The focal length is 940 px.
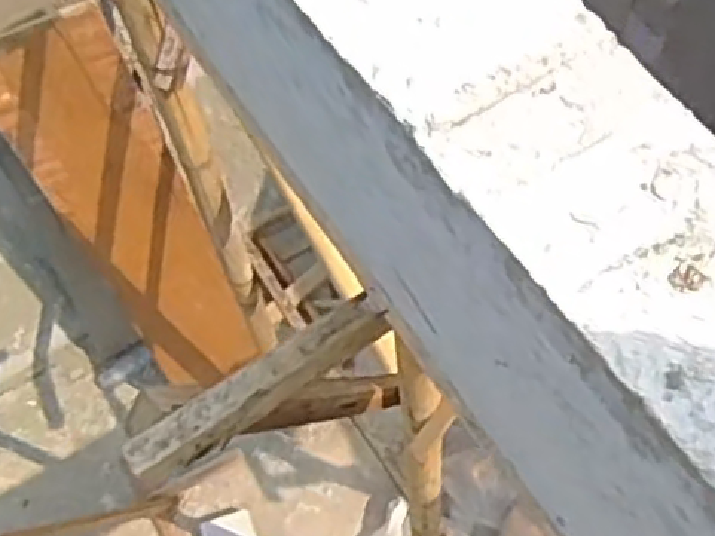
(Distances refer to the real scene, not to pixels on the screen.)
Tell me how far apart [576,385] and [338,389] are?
0.69 meters

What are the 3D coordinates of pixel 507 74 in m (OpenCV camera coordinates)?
(0.092, -0.119, 0.575)

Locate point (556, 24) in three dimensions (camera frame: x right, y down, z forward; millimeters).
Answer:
(125, -153, 586)

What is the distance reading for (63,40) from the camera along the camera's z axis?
271.5cm

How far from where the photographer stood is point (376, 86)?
57.7cm

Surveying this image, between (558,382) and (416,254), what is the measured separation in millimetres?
170

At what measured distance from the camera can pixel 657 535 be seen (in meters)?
0.57

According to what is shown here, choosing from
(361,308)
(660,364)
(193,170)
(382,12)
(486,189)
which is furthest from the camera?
(193,170)

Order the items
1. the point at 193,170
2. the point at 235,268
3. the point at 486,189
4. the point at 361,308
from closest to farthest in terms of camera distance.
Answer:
the point at 486,189
the point at 361,308
the point at 193,170
the point at 235,268

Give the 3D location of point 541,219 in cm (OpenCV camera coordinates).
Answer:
(10.5, -2.8, 53.2)

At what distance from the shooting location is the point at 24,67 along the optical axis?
2737 mm

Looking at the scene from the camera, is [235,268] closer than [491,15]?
No

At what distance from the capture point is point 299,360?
95.8 centimetres

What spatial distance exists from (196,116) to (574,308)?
1.65 meters

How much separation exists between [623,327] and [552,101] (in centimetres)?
15.2

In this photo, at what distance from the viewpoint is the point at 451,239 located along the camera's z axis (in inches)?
24.22

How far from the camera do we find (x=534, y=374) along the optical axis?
2.019ft

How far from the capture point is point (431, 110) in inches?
22.12

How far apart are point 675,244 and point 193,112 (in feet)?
5.37

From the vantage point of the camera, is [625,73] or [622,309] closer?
[622,309]

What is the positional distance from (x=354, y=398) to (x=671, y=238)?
765 millimetres

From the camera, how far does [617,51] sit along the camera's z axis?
0.58m

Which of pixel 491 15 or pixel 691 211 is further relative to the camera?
pixel 491 15
